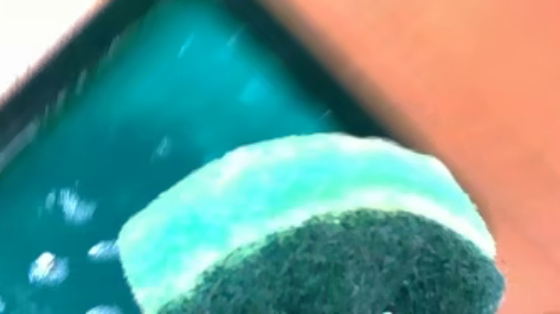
Input: Is the surface at (105, 261) farther from the camera than the surface at (542, 101)? Write 1 for yes and 0 for no.
Output: 0
Input: The surface at (105, 261) to the surface at (209, 150), how far? (Unit: millimetres) A rough figure will do.
Output: 63
Input: Could you estimate how much farther the surface at (443, 7) is from the camera than the surface at (95, 308)? (Unit: millimetres) A rough figure will do.
Output: 67
Input: If I'm looking through this camera, how far away is the surface at (142, 113)? (Unit: millimetres) A rough figure will do.
Output: 235
Input: What's the as-the-crow-flies distance from the surface at (340, 46) to the surface at (443, 7)? (Unit: millimetres) A rough figure will do.
Output: 67
